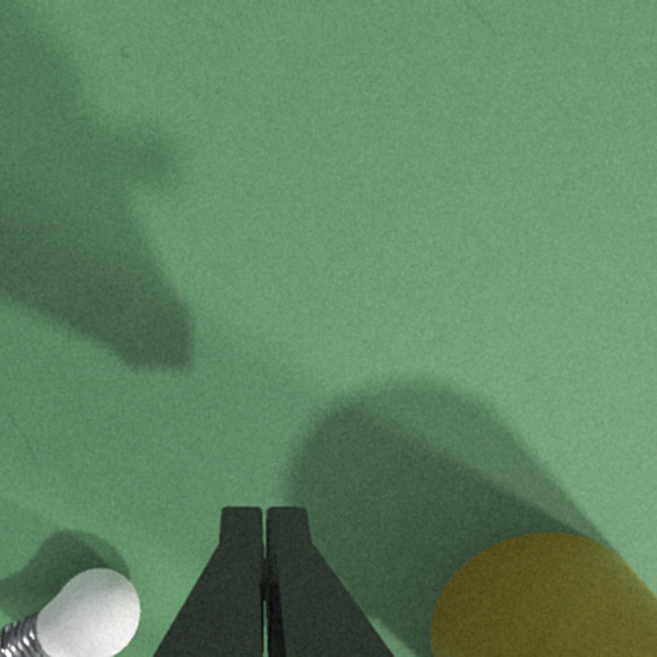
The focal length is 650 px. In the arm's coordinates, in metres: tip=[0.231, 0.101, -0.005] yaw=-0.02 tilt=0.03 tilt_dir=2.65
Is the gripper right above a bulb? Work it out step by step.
Bulb: at (77, 620)
Where the gripper would land: (263, 435)
Gap right in the picture ≈ -0.051 m
Gap up in the picture ≈ -0.047 m
Picture right, in the arm's axes = (cos(yaw), sin(yaw)) = (cos(-0.02), sin(-0.02)) = (1.000, -0.020)
Picture up, in the arm's axes = (-sin(yaw), cos(yaw)) = (0.020, 1.000)
Move = gap right × picture right + gap up × picture up = -0.051 × (1.000, -0.020) + (-0.047) × (0.020, 1.000) = (-0.052, -0.046) m
New position = tip + move = (0.231, 0.101) + (-0.052, -0.046) = (0.179, 0.055) m
Distance to move = √((-0.052)² + (-0.046)²) = 0.069 m
Lined up (within 0.02 m)? 0.069 ≥ 0.02, so no
